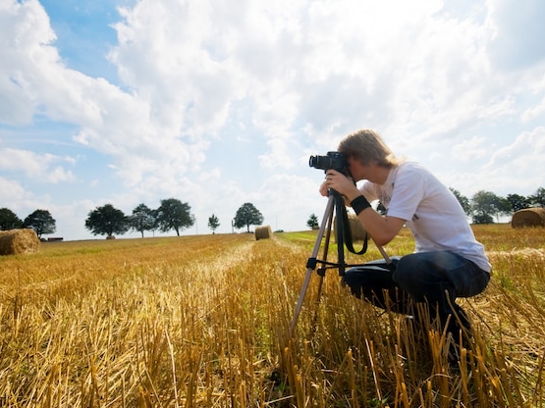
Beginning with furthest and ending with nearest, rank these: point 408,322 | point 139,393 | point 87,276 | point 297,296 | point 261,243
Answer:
point 261,243, point 87,276, point 297,296, point 408,322, point 139,393

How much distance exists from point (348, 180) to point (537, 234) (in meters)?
18.3

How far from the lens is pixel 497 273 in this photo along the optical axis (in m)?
5.14

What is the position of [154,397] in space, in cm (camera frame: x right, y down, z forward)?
(-68, 113, 179)

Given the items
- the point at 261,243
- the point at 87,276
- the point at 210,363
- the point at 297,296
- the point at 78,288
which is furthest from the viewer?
the point at 261,243

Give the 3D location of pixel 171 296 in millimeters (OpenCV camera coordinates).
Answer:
(-1348, 1240, 4131)

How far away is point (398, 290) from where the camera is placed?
317 cm

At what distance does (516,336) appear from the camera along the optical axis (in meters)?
2.60

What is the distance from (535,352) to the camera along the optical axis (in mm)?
2242

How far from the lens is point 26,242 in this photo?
22697mm

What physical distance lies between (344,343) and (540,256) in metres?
6.18

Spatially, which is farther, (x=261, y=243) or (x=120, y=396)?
(x=261, y=243)

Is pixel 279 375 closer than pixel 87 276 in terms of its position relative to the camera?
Yes

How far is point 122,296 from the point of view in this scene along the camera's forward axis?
13.5 feet

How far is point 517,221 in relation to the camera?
80.8 ft

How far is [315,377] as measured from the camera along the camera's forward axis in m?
1.99

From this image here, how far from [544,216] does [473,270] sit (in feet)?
92.0

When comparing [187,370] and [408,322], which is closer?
[187,370]

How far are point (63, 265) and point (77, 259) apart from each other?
3338 mm

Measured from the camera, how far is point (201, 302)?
385 centimetres

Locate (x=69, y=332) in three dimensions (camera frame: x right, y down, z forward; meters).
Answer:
(-1.66, 1.06, 2.53)

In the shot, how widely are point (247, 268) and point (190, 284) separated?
2.30 metres

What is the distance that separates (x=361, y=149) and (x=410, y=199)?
0.67 metres
